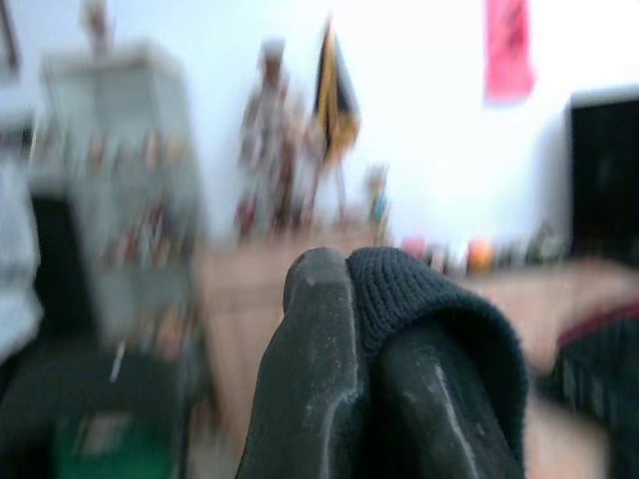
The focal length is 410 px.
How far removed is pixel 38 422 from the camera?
32.86 inches

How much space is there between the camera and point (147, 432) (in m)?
0.822

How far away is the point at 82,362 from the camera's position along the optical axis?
0.857 meters

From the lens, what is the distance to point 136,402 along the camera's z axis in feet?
2.733

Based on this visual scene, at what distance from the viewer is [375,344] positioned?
0.062m

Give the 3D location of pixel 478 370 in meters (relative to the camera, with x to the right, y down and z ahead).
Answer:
(0.025, 0.021, 0.066)

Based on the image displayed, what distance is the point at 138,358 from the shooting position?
0.851 meters

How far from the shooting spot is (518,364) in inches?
2.47

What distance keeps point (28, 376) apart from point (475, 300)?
1.058m

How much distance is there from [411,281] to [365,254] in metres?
0.016

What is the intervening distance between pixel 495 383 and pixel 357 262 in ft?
0.103

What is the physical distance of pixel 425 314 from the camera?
2.57 inches

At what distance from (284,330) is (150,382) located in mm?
893

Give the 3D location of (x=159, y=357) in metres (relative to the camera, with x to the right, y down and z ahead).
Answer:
(-0.342, 0.246, 0.853)

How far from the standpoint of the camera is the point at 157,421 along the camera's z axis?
0.825 m

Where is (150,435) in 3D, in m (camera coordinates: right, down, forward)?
(-0.348, 0.395, 0.821)
